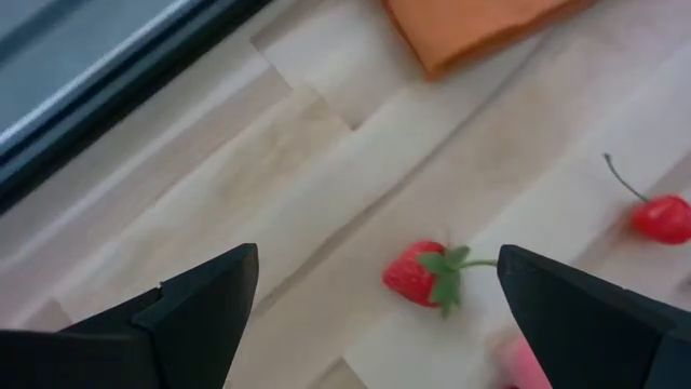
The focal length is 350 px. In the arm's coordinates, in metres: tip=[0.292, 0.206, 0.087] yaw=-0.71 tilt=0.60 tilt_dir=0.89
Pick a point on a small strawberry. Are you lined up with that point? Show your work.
Small strawberry: at (420, 275)
Where the gripper would land, going straight down: (371, 272)
Error right in the image ~ 0.022 m
Error up in the image ~ -0.002 m
Image right, in the arm's axes = (cos(yaw), sin(yaw)) = (cos(-0.71), sin(-0.71)) = (0.758, -0.652)
Image up, in the arm's axes = (-sin(yaw), cos(yaw)) = (0.652, 0.758)
Move = error right * image right + error up * image up = 0.022 * (0.758, -0.652) + (-0.002) * (0.652, 0.758) = (0.015, -0.016) m
Target = tip + move = (0.292, 0.206) + (0.015, -0.016) = (0.307, 0.190) m
Distance to move = sqrt(0.015**2 + (-0.016)**2) = 0.022 m
Lined up (within 0.02 m)? 0.022 >= 0.02, so no
